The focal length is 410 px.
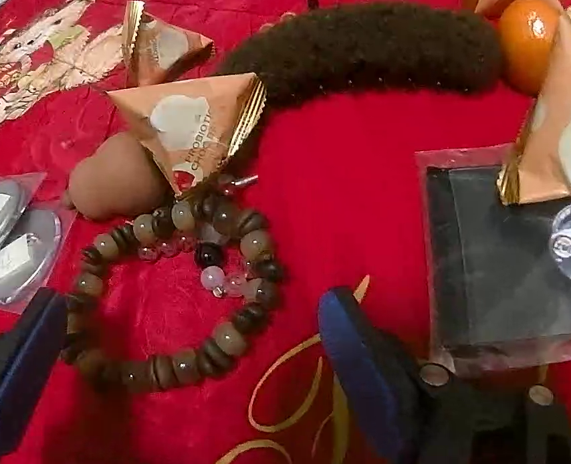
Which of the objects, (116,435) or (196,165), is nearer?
(116,435)

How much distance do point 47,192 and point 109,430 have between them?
0.425ft

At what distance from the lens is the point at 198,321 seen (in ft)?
0.418

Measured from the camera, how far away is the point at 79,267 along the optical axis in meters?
0.139

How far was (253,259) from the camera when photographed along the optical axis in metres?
0.126

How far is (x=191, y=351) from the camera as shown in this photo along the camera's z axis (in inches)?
4.64

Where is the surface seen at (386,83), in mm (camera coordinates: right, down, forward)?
(44, -59, 158)

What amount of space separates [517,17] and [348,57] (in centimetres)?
7.3

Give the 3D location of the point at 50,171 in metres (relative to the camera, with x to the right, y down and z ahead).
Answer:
(-0.125, -0.031, 0.193)

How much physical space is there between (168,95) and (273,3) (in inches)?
5.66

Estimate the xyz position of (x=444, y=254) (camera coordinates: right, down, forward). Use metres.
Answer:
(0.046, 0.007, 0.112)

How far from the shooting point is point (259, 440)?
104 mm

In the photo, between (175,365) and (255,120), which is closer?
(175,365)

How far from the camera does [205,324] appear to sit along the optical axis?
126 millimetres

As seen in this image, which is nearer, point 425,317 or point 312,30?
point 425,317

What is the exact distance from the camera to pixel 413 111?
0.150 m

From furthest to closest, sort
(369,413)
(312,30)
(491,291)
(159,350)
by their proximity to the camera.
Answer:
(312,30), (159,350), (491,291), (369,413)

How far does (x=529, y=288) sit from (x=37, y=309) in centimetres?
12.5

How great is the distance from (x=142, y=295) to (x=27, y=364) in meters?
0.065

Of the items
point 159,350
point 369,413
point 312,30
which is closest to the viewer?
point 369,413

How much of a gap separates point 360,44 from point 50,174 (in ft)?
0.550

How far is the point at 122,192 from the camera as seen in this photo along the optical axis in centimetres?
14.9

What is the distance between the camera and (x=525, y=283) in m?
0.096
